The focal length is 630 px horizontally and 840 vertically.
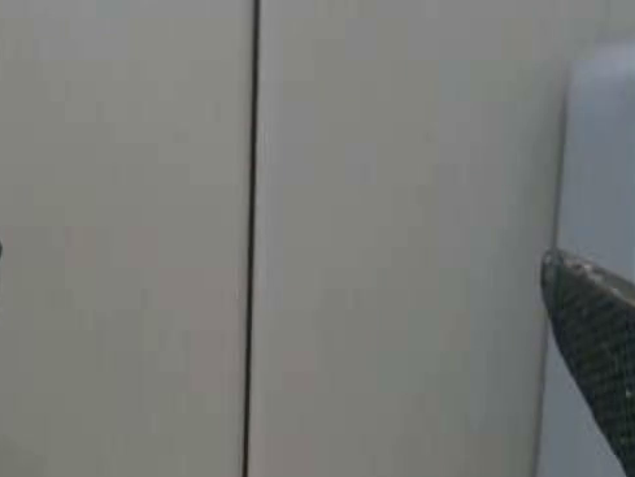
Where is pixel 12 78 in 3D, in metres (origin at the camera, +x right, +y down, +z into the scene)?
(-0.341, -0.136, 0.673)

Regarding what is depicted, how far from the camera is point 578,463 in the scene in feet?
2.505

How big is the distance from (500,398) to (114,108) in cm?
54.3

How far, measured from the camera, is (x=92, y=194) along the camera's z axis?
2.304 feet

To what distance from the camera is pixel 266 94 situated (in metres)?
0.738

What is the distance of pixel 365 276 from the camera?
0.781 meters

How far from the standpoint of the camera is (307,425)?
781 mm

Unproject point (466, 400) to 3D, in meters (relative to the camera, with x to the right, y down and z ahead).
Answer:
(0.183, 0.152, 0.823)

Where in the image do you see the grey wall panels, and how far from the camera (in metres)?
(238, 202), 0.740 metres

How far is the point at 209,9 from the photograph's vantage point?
71.6 centimetres

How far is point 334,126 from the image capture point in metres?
0.758

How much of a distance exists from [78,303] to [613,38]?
68.0 centimetres

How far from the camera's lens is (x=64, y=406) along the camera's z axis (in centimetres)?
71.3

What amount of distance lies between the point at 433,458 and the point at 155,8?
53.1 cm

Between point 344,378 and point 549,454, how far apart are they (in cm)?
26.3
